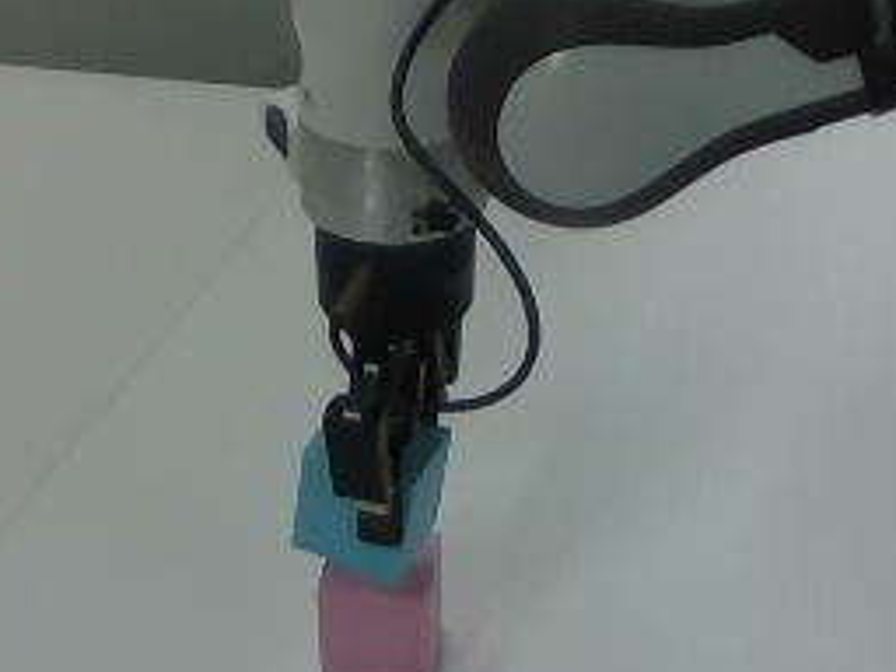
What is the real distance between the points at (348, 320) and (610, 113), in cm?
22.0
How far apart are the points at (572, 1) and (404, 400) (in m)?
0.27
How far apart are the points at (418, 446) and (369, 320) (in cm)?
13.3
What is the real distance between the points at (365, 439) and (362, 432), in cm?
0.5
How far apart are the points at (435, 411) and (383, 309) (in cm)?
11.8
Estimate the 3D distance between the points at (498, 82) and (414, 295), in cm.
17.6
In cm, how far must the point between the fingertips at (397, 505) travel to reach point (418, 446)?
3.3
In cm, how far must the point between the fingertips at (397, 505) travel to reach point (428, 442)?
3.6
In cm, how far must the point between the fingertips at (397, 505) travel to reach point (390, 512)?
4.0
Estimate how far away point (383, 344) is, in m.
0.98
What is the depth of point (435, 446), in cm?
109.4
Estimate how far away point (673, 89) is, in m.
0.79
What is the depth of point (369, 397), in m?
0.99
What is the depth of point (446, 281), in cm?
97.1
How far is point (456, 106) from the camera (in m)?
0.83
